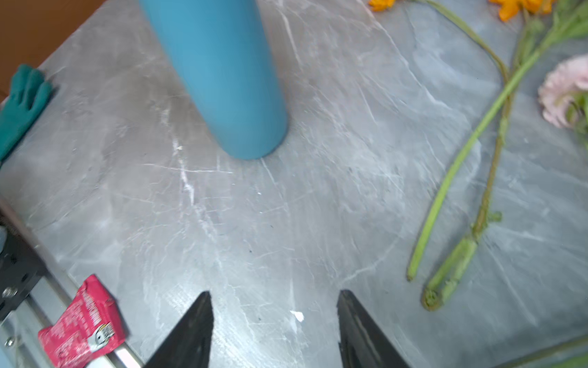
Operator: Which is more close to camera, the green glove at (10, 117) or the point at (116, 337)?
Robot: The point at (116, 337) is nearer.
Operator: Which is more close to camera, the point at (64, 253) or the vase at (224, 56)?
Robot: The vase at (224, 56) is nearer.
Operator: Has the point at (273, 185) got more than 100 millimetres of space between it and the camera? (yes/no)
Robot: Yes
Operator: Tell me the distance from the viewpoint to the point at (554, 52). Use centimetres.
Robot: Roughly 31.1 centimetres.
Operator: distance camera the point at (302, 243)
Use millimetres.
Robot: It's 265 millimetres away.
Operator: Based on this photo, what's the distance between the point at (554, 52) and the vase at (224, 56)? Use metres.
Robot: roughly 0.406 metres
